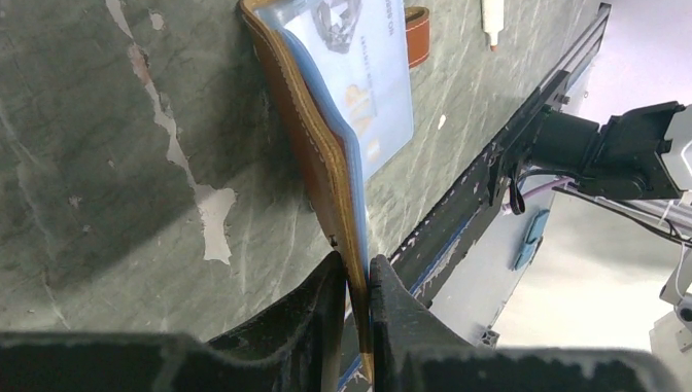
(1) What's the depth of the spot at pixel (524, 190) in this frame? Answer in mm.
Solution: 503 mm or so.
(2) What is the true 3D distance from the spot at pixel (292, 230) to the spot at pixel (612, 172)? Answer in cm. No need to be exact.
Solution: About 35 cm.
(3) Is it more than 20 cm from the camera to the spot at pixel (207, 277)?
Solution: Nope.
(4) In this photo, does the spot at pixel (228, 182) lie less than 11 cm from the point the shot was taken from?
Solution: Nope.
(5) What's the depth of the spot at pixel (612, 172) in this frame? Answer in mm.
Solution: The depth is 407 mm.
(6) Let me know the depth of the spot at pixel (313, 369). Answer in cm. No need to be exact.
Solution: Estimated at 8 cm.
